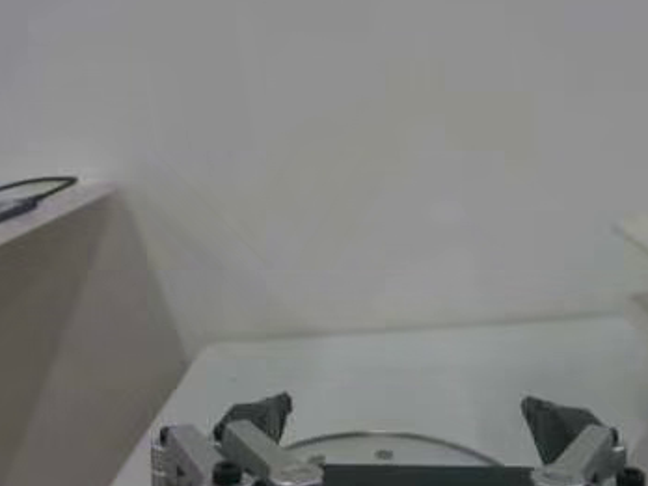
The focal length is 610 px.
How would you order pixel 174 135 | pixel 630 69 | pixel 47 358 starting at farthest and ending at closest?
pixel 47 358
pixel 174 135
pixel 630 69

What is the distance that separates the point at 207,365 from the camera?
0.688 metres

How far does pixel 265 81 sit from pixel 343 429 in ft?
1.214

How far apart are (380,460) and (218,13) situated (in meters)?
0.474

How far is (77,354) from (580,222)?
0.621 metres

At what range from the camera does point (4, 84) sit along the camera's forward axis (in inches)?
28.03

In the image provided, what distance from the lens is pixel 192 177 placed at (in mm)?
707

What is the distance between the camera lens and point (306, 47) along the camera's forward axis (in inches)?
25.77

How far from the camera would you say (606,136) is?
63.3 centimetres

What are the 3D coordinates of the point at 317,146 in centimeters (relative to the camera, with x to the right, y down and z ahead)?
(-0.5, -10.6, 67.9)

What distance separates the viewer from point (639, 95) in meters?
0.618

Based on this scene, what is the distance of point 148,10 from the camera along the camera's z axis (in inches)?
26.33

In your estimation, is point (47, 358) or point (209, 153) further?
point (47, 358)

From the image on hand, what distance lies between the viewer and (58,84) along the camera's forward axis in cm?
70.3

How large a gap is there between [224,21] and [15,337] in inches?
18.13

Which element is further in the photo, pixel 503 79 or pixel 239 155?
pixel 239 155

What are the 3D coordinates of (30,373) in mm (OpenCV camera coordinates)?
(-363, 163, 798)

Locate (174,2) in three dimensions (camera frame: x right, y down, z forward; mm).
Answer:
(-154, -250, 663)

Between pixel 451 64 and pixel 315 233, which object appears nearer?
pixel 451 64

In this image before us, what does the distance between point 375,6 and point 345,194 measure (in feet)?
0.653

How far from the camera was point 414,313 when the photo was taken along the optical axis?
2.326 feet

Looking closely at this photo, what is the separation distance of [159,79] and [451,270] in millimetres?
383

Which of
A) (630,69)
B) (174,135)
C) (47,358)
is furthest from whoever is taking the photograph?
(47,358)
